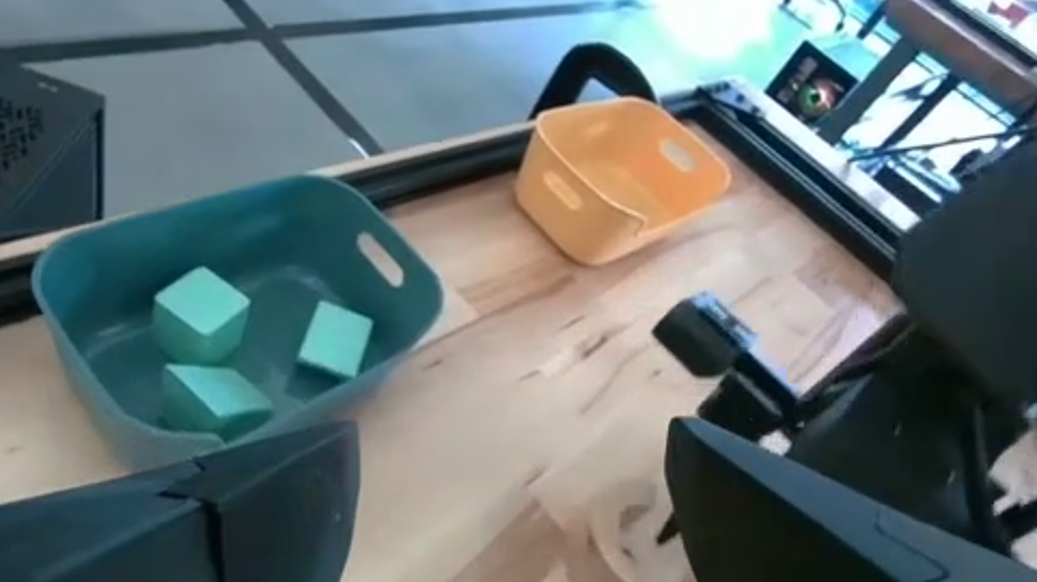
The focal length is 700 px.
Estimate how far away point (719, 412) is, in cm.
29.4
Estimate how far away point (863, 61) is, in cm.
239.4
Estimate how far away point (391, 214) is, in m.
0.442
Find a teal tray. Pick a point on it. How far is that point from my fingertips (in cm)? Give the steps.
Where the fingertips would meet: at (513, 452), depth ≈ 11.0 cm
Teal tray: at (281, 233), depth ≈ 35.4 cm
Forward = object depth − fingertip depth = 35.4 − 11.0 = 24.4 cm
Right of the fingertips ≈ -9.5 cm
Down from the fingertips ≈ -6.8 cm
Total distance = √(forward² + right² + down²) = √(24.4² + (-9.5)² + (-6.8)²) = 27.1 cm
